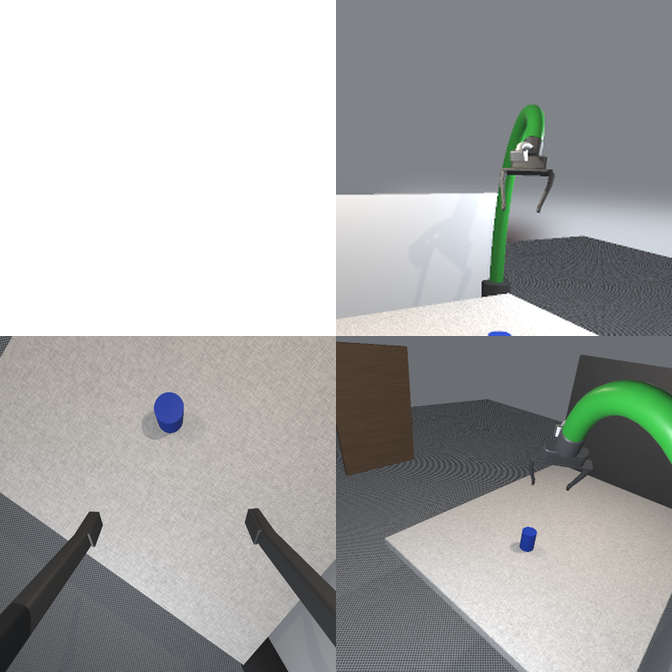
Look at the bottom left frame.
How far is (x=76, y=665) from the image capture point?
1.336m

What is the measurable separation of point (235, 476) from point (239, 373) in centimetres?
18.4

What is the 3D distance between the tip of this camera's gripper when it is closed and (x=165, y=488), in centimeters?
30.1

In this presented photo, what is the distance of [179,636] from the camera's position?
1.282 metres

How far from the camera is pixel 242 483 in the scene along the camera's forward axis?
15.80 inches

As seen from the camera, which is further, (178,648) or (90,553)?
(178,648)

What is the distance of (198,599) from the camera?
430 mm

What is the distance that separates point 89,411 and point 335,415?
0.452 meters

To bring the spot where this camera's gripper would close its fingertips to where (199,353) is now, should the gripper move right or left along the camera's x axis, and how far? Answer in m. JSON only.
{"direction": "right", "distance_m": 0.054}

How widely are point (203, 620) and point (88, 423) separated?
0.453 meters

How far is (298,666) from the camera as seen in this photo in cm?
44.2

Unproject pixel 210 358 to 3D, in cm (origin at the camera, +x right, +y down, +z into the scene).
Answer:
(7.8, -26.3, 38.1)

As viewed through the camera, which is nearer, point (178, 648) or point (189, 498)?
point (189, 498)

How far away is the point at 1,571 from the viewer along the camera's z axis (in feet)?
4.242

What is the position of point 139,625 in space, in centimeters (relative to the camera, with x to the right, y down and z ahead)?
(-17.4, 74.1, 128.7)

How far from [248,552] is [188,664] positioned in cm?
125.7

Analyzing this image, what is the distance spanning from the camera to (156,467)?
406 millimetres

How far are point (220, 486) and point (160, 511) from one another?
0.127 metres

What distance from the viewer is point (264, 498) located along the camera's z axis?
1.320 feet

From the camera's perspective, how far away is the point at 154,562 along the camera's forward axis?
1.398ft

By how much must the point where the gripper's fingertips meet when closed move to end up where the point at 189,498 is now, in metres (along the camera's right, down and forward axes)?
(0.040, -0.018, 0.299)

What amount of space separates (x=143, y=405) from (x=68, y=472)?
19.5cm

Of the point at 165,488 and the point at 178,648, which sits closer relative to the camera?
the point at 165,488

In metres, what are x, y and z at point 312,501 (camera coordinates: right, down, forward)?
(0.274, -0.005, 0.399)

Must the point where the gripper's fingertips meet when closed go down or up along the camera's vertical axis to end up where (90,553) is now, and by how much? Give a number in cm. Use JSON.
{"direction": "down", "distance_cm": 9.4}
